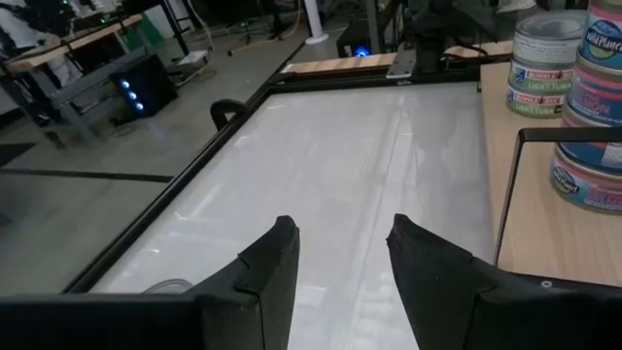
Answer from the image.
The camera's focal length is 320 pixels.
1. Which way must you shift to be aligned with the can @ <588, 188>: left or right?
Right
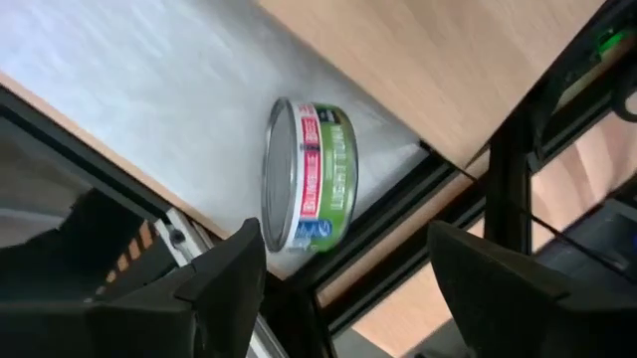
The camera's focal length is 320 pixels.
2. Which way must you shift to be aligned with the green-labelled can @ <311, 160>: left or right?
Left
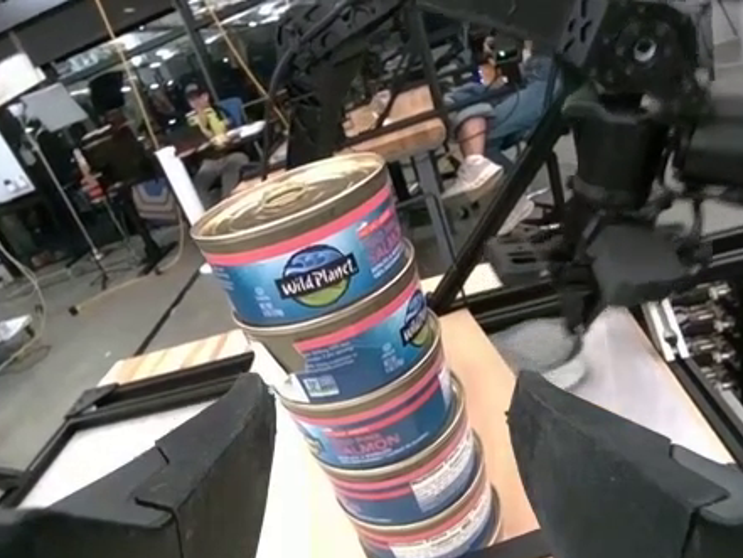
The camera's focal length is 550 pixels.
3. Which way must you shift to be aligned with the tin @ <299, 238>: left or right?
Left
